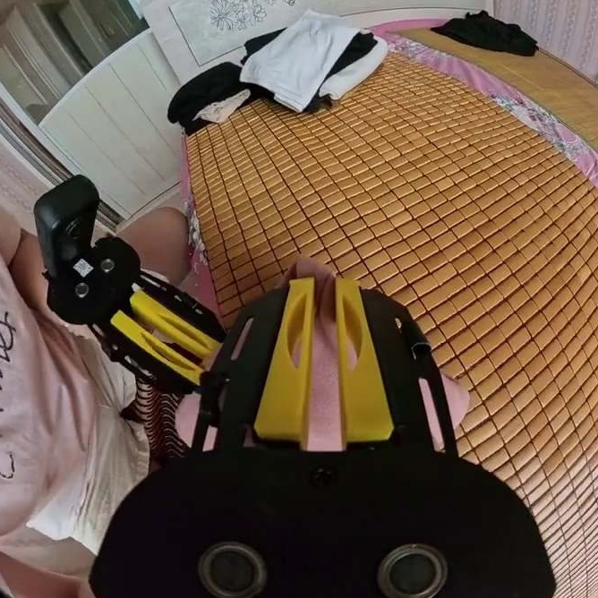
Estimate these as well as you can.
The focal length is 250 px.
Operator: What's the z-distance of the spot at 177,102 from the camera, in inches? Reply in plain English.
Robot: From the lens, the spot at 177,102 is about 25.2 inches away.
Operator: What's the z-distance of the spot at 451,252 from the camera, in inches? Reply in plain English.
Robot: From the lens, the spot at 451,252 is about 14.0 inches away.
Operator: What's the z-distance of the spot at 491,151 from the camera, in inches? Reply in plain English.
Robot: From the lens, the spot at 491,151 is about 15.2 inches away.
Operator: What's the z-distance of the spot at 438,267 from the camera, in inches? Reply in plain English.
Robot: From the lens, the spot at 438,267 is about 14.0 inches away.
